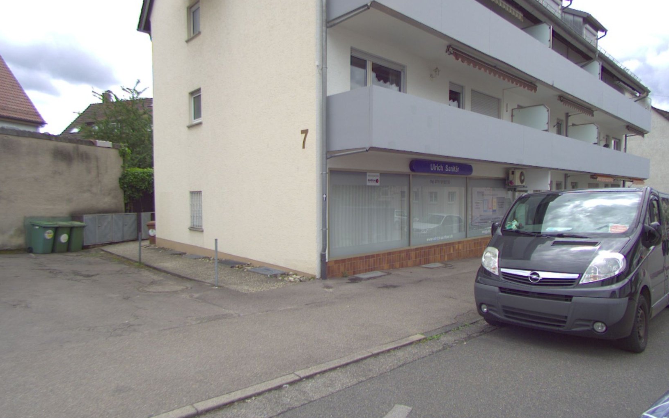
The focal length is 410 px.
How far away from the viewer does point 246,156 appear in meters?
10.9

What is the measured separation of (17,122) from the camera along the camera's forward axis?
98.5ft

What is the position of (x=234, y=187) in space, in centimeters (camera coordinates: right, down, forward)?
(-283, -58, 1144)

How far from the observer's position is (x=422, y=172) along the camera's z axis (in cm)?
1131

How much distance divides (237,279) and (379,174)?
418 centimetres

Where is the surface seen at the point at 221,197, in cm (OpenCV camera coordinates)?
(-332, -34, 1195)

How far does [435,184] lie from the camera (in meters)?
12.1

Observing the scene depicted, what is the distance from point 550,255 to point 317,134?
5293 millimetres

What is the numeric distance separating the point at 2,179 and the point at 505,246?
15.5 m

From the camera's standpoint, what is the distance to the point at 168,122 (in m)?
14.9

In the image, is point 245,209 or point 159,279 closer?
point 159,279

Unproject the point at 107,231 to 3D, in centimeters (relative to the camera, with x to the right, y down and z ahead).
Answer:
(-924, 88, 1647)

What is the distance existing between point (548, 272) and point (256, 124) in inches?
304

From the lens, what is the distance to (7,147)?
13460mm

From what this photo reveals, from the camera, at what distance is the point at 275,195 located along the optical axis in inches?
392

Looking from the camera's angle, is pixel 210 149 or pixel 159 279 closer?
pixel 159 279

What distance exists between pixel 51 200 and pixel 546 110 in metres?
19.7

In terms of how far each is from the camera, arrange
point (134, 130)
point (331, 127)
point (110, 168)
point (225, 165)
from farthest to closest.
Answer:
point (134, 130), point (110, 168), point (225, 165), point (331, 127)

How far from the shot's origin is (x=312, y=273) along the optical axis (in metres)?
8.92

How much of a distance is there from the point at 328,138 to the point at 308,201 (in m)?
1.39

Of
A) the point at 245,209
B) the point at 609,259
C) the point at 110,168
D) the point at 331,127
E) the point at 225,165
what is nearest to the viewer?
the point at 609,259

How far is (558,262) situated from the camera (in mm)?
4834

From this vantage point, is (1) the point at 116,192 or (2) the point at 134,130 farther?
(2) the point at 134,130
